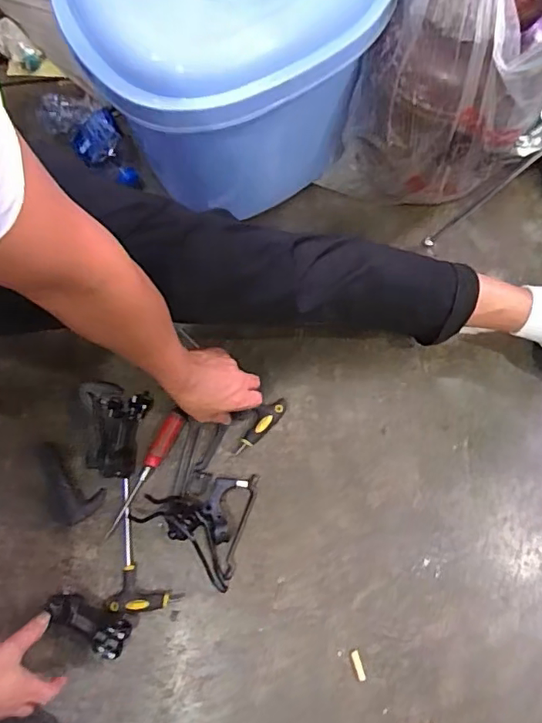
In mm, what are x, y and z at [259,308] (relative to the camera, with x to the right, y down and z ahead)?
(-13, -60, 613)

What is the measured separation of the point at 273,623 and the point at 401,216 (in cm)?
63.6

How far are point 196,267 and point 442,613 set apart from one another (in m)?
0.54

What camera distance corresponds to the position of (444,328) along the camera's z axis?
715mm

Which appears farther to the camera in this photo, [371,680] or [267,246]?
[371,680]

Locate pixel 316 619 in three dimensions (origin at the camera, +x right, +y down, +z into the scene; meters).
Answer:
(0.061, 0.345, 0.705)

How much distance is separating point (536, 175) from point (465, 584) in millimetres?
630

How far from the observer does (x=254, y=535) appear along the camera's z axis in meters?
0.74

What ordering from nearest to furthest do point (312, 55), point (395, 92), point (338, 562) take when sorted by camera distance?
1. point (312, 55)
2. point (395, 92)
3. point (338, 562)

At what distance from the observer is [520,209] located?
861mm

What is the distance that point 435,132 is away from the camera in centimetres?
68.5

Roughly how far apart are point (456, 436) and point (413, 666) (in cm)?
31.1

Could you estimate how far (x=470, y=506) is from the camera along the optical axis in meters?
0.73

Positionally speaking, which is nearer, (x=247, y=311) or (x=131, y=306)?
(x=131, y=306)

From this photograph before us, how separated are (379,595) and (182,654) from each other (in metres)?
0.27

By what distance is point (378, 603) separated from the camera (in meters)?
0.70

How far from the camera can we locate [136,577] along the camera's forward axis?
71.7cm

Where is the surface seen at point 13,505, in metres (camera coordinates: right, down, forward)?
(-0.366, 0.205, 0.765)

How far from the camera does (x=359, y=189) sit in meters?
0.88

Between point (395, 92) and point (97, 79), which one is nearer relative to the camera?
point (97, 79)

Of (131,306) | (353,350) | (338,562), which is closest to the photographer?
(131,306)

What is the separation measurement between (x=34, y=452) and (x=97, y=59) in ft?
1.70

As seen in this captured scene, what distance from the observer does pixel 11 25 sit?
90.9 centimetres
